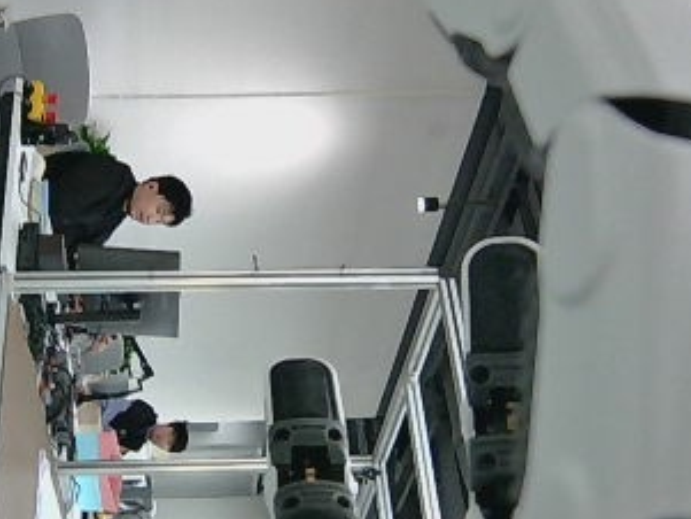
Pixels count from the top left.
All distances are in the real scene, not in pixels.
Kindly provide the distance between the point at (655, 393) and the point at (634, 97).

I get 6.9 centimetres.

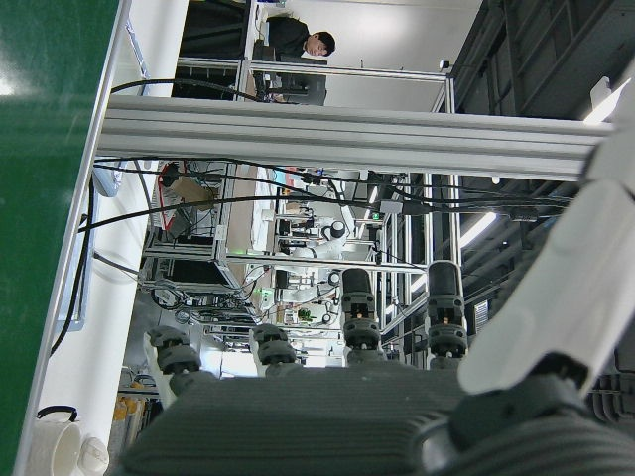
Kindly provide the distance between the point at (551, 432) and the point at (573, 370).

I get 1.2 centimetres.

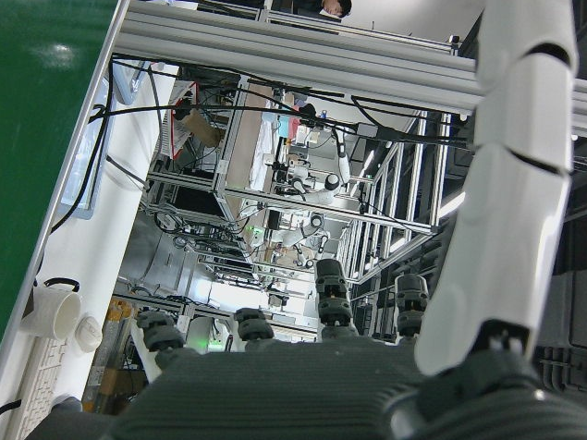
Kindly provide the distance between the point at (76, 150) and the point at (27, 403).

I get 70.2 centimetres.

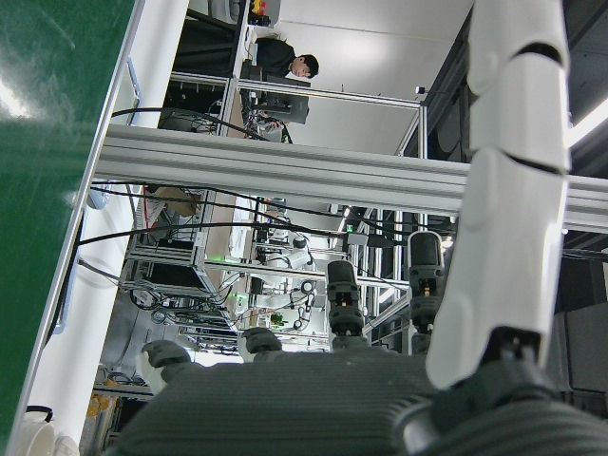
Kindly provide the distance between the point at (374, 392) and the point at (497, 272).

I get 3.7 centimetres.

